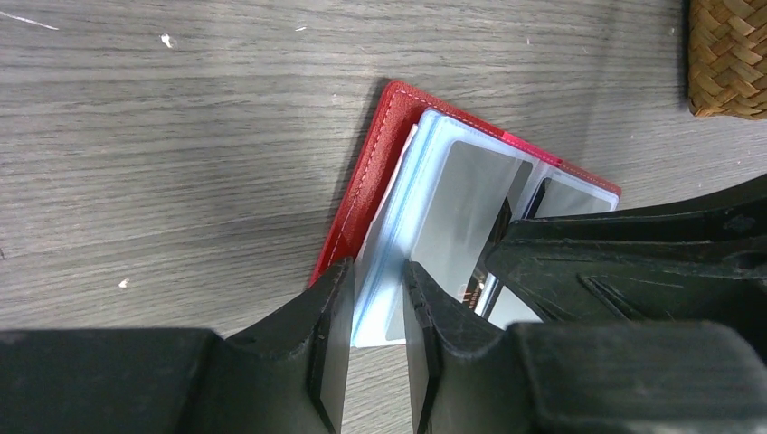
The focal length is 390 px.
<question>Do I correct left or right to get aligned with the red card holder at 403,103?
A) left B) right</question>
<answer>B</answer>
<question>Does the woven brown divided tray at 728,22 appear on the left or right relative to the tool tip?
A) left B) right</question>
<answer>B</answer>
<question>Along the approach direction, how far must the gripper still advance to reach the woven brown divided tray at 728,22?
A) 0.204 metres B) 0.096 metres C) 0.045 metres</question>
<answer>B</answer>
